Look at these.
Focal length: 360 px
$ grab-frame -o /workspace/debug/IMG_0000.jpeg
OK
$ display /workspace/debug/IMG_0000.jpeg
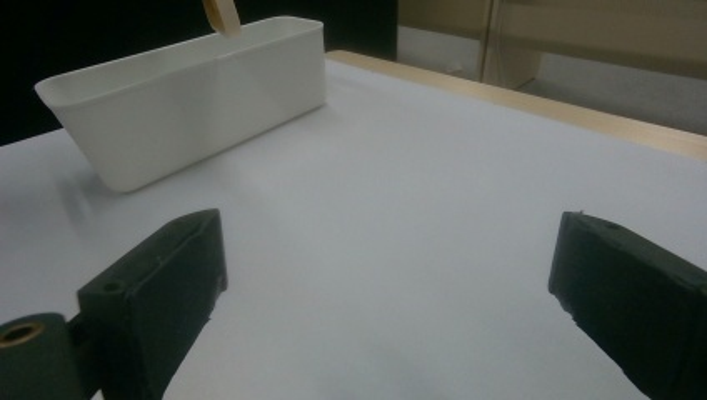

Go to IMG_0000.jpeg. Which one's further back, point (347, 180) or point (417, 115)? Point (417, 115).
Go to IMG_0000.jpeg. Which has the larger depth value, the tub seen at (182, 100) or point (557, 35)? Point (557, 35).
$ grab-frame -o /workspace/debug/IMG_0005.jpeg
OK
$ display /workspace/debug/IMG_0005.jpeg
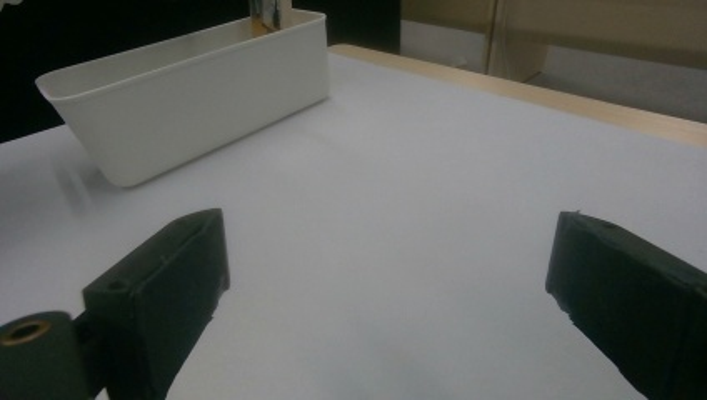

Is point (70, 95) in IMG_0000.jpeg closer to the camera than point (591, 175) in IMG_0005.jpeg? Nope.
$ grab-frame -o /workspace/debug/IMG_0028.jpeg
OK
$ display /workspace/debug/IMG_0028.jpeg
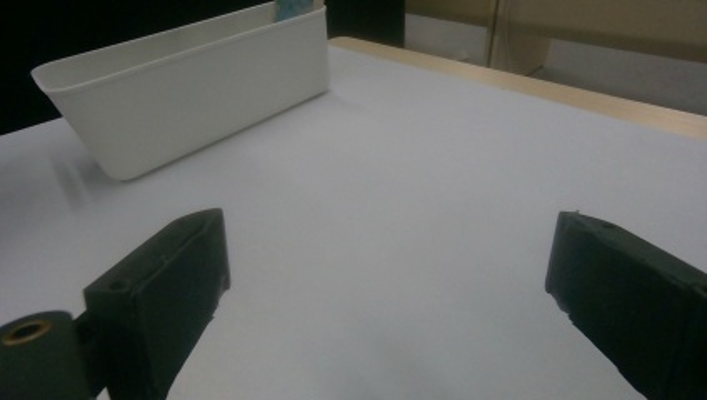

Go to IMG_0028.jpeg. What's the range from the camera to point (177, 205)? 30.5 centimetres.
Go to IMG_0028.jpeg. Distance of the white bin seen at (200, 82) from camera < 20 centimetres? Nope.
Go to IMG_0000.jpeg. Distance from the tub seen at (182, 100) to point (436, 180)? 24.3 centimetres.
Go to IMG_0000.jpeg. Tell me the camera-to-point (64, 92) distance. 34.4 centimetres.
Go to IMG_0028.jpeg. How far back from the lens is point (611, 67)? 201.9 centimetres.
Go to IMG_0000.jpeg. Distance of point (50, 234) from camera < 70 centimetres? Yep.
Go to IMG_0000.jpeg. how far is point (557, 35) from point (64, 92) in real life 169.9 centimetres.
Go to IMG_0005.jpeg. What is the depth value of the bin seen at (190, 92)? 33.4 centimetres.
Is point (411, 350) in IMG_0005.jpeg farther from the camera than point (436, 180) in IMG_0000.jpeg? Nope.
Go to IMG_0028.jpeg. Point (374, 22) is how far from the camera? 130.0 centimetres.
